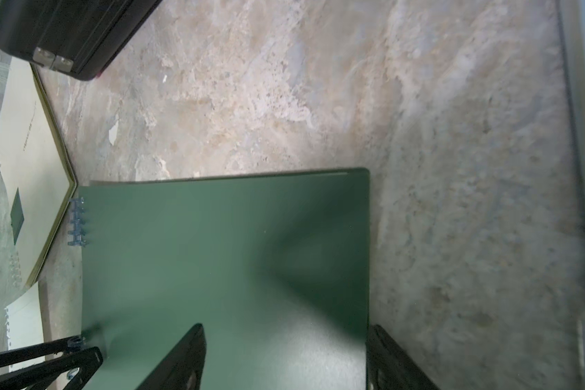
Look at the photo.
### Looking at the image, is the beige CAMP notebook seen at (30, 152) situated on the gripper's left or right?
Left.

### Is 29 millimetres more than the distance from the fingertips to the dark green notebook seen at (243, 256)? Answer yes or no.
No.

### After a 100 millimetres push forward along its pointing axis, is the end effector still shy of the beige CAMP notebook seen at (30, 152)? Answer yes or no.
Yes.

